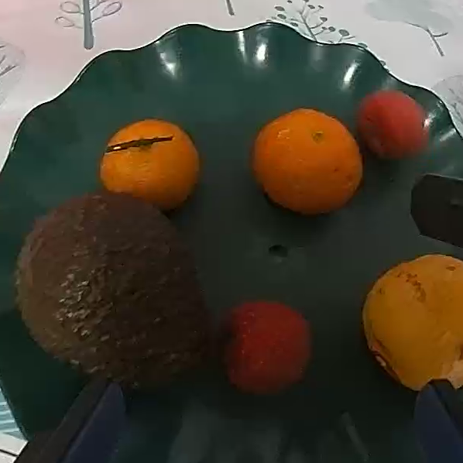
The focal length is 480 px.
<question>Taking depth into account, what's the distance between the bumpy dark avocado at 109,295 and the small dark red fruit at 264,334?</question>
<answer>56 millimetres</answer>
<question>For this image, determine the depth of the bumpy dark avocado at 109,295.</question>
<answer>136 millimetres</answer>
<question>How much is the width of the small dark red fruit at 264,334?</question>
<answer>31 millimetres</answer>
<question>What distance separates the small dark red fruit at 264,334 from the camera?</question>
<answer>165 millimetres</answer>
